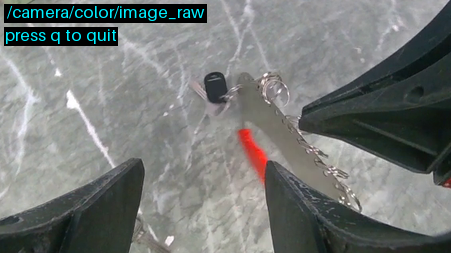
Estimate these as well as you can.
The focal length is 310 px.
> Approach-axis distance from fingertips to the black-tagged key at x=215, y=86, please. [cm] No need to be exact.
17 cm
